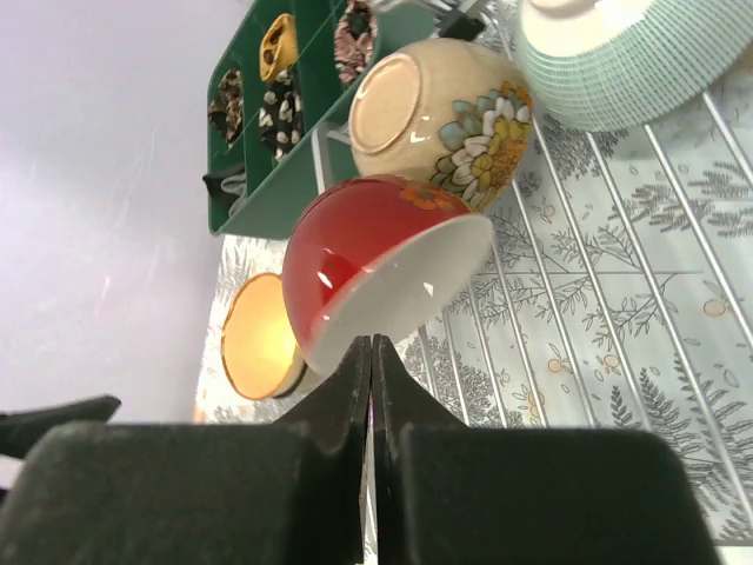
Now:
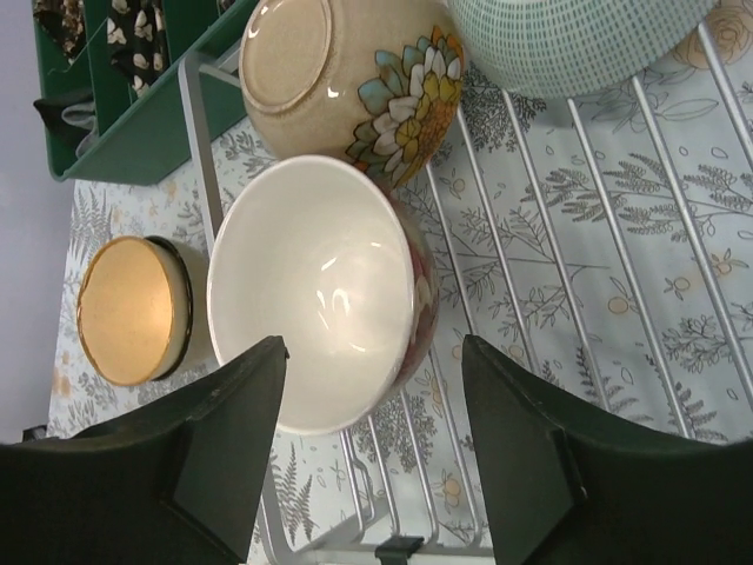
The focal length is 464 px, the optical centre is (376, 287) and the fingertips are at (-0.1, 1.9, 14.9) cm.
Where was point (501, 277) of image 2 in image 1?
[592, 290]
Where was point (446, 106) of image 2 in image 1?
[515, 144]
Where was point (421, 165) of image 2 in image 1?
[496, 194]
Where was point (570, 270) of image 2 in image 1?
[660, 278]
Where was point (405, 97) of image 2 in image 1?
[478, 136]
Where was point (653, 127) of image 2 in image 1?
[729, 138]
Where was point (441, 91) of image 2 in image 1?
[511, 131]
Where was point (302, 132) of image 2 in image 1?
[394, 166]
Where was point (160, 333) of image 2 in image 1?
[283, 360]
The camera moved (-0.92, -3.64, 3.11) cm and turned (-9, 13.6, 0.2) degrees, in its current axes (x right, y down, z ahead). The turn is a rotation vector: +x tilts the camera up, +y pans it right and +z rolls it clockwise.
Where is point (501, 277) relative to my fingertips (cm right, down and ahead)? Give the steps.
Same point in image 1: (592, 290)
Lens distortion: small
Corrected for the turn = (592, 290) rotated by (9, -13.6, -0.2) degrees = (471, 218)
Parallax in y = 218 − 277 = -59 px
Pixels from centre = 218 − 287 = -69 px
Depth = (focal length × move down − pixels from centre × move ahead) ÷ parallax = (464 × (-3.64) − (-69) × 3.11) ÷ (-59) = (-1688.96 − (-214.59)) ÷ (-59) = -1474.37 ÷ (-59) = 25.0 cm
Right of the camera = (x − centre x) × depth ÷ focal length = (501 − 376) × 25.0 ÷ 464 = 6.7 cm
Down from the camera = (y − centre y) × depth ÷ focal length = (277 − 287) × 25.0 ÷ 464 = -0.5 cm
From the fingertips = (right, down, depth) − fingertips = (6.7, -0.5, 25.0) − (-0.1, 1.9, 14.9) = (6.8, -2.4, 10.1) cm
Would closing now pinch that exact spot? no
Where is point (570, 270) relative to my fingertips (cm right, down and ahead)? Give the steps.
Same point in image 1: (660, 278)
Lens distortion: small
Corrected for the turn = (660, 278) rotated by (9, -13.6, -0.2) degrees = (528, 208)
Parallax in y = 208 − 270 = -62 px
Pixels from centre = 208 − 287 = -79 px
Depth = (focal length × move down − pixels from centre × move ahead) ÷ parallax = (464 × (-3.64) − (-79) × 3.11) ÷ (-62) = (-1688.96 − (-245.69)) ÷ (-62) = -1443.27 ÷ (-62) = 23.3 cm
Right of the camera = (x − centre x) × depth ÷ focal length = (570 − 376) × 23.3 ÷ 464 = 9.7 cm
Down from the camera = (y − centre y) × depth ÷ focal length = (270 − 287) × 23.3 ÷ 464 = -0.9 cm
From the fingertips = (right, down, depth) − fingertips = (9.7, -0.9, 23.3) − (-0.1, 1.9, 14.9) = (9.8, -2.8, 8.4) cm
Would closing now pinch that exact spot? no
